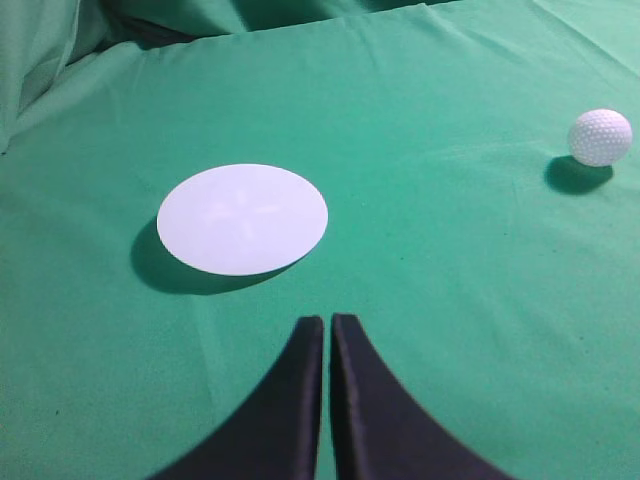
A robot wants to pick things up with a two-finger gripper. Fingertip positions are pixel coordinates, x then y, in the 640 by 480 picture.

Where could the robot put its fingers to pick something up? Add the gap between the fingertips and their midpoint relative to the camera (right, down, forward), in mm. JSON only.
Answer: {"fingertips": [[565, 133], [638, 170]], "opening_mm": 61, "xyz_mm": [200, -52, 355]}

